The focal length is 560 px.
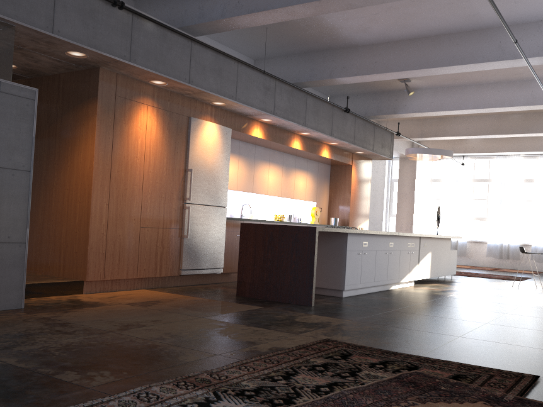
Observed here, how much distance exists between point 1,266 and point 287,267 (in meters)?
3.17

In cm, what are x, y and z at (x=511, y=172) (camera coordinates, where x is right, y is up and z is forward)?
(800, 105, 1840)

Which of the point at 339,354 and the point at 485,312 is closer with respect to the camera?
the point at 339,354

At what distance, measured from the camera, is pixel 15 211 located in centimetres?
537

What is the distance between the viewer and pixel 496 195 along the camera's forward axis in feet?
61.0

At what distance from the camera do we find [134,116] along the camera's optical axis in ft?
23.7

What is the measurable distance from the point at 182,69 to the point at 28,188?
2648 mm

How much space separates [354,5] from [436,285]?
5.97 metres

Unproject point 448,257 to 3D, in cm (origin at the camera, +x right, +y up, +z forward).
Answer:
(380, -116, 1183)

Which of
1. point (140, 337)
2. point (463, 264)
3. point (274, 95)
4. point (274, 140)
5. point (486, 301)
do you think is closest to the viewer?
point (140, 337)

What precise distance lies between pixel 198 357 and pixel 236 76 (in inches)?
206

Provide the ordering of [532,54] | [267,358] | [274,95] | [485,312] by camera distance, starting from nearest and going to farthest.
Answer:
[267,358] → [485,312] → [532,54] → [274,95]

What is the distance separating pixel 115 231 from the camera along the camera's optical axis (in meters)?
7.00

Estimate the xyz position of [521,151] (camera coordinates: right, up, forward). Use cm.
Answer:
(711, 148, 1570)

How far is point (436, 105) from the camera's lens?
1132 cm

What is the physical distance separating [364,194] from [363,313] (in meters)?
7.10

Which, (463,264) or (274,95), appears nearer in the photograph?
(274,95)

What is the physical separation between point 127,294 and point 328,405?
15.0 ft

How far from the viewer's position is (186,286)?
8.05m

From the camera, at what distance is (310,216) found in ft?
40.7

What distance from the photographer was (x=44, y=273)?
7089mm

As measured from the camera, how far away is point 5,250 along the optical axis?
5301mm

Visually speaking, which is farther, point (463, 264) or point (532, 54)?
point (463, 264)
